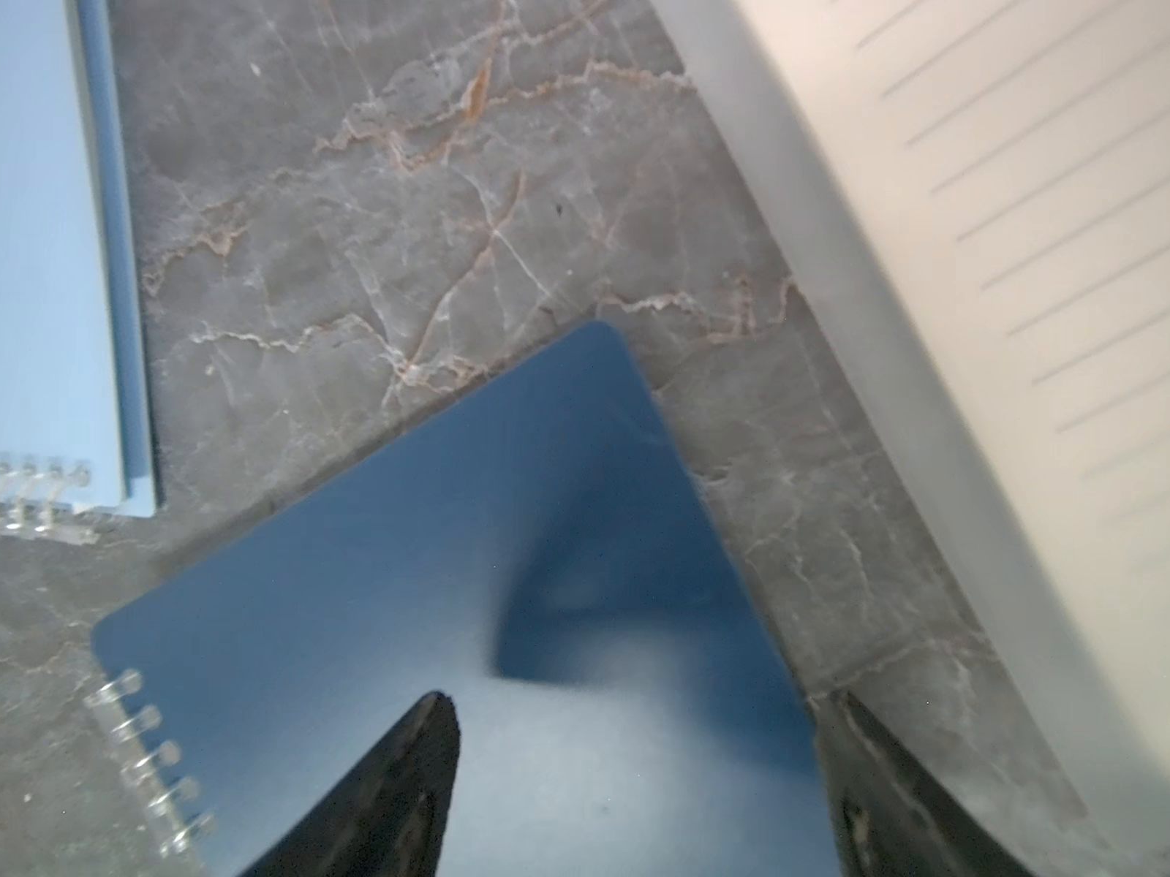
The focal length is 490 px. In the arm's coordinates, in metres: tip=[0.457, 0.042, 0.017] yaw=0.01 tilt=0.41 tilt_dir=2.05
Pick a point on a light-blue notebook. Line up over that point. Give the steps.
Light-blue notebook: at (54, 433)
Going straight down, the gripper lands at: (646, 695)
Error right in the image: about -0.152 m
Error up in the image: about 0.047 m
Image right, in the arm's axes = (cos(yaw), sin(yaw)) = (cos(0.01), sin(0.01)) = (1.000, 0.010)
Image up, in the arm's axes = (-sin(yaw), cos(yaw)) = (-0.010, 1.000)
Move = error right * image right + error up * image up = -0.152 * (1.000, 0.010) + 0.047 * (-0.010, 1.000) = (-0.152, 0.045) m
New position = tip + move = (0.457, 0.042) + (-0.152, 0.045) = (0.305, 0.087) m
Length of the move = sqrt((-0.152)^2 + 0.045^2) = 0.159 m
Already lined up (within 0.02 m)? 0.159 >= 0.02, so no
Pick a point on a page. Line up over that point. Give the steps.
Page: at (1092, 162)
Going straight down, the gripper lands at: (646, 695)
Error right in the image: about 0.069 m
Error up in the image: about 0.092 m
Image right, in the arm's axes = (cos(yaw), sin(yaw)) = (cos(0.01), sin(0.01)) = (1.000, 0.010)
Image up, in the arm's axes = (-sin(yaw), cos(yaw)) = (-0.010, 1.000)
Move = error right * image right + error up * image up = 0.069 * (1.000, 0.010) + 0.092 * (-0.010, 1.000) = (0.068, 0.093) m
New position = tip + move = (0.457, 0.042) + (0.068, 0.093) = (0.525, 0.135) m
Length of the move = sqrt(0.068^2 + 0.093^2) = 0.115 m
Already lined up (within 0.02 m)? 0.115 >= 0.02, so no
